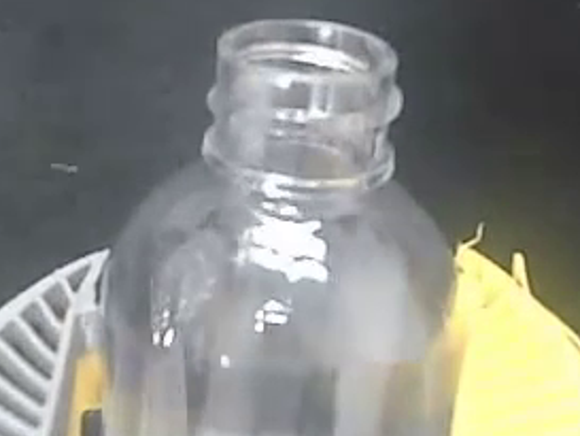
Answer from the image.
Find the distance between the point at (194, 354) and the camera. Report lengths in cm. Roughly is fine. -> 11 centimetres
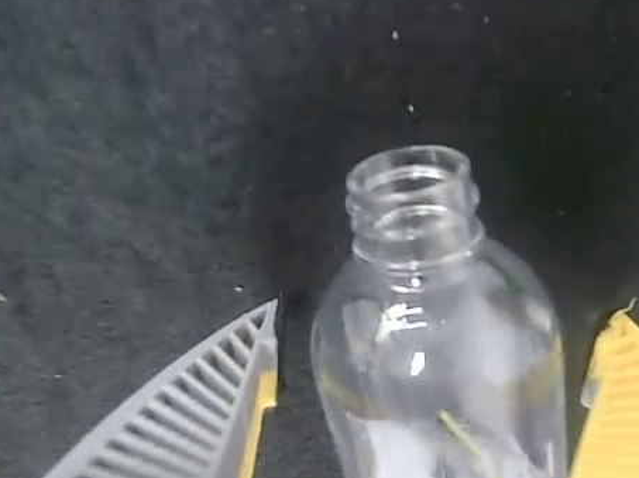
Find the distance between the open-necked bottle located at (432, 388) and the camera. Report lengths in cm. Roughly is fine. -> 11 centimetres
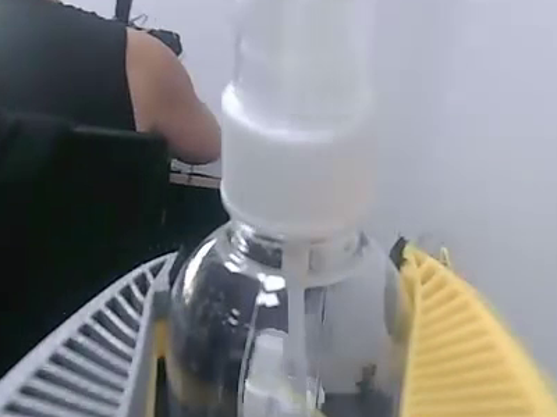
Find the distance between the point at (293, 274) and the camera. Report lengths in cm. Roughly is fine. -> 11 centimetres
